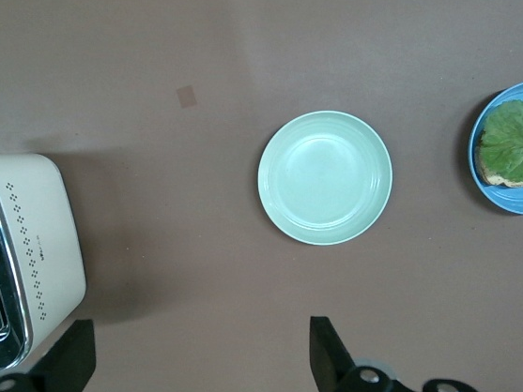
Query: distance camera the plate at (325, 165)
Use a full sentence.
Result: From the viewpoint of this photo, the plate at (325, 165) is 548 mm away.
Query: Tell me the horizontal and vertical moves to align the end effector with the plate at (325, 165). Use a full sentence.
Result: You point straight at the plate at (325, 165) after moving 157 mm to the right and 63 mm up.
Query: What distance is the toaster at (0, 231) from the robot's fingertips? Tell me briefly.
Result: Distance from the fingertips to the toaster: 318 mm.
